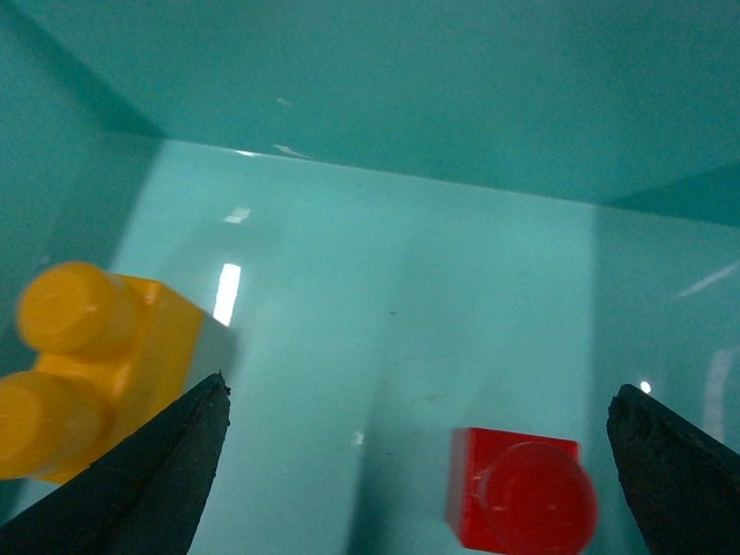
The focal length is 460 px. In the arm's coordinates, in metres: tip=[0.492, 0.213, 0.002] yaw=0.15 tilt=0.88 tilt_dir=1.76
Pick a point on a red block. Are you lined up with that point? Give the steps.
Red block: at (523, 496)
Going straight down, the gripper lands at: (413, 422)
Offset right in the picture ≈ 0.024 m
Offset up in the picture ≈ -0.020 m
Picture right, in the arm's axes = (cos(yaw), sin(yaw)) = (cos(0.15), sin(0.15)) = (0.989, 0.149)
Picture up, in the arm's axes = (-sin(yaw), cos(yaw)) = (-0.149, 0.989)
Move = offset right × picture right + offset up × picture up = 0.024 × (0.989, 0.149) + (-0.020) × (-0.149, 0.989) = (0.027, -0.016) m
Target = tip + move = (0.492, 0.213) + (0.027, -0.016) = (0.519, 0.197) m
Distance to move = √(0.027² + (-0.016)²) = 0.031 m
Lined up (within 0.02 m)? 0.031 ≥ 0.02, so no
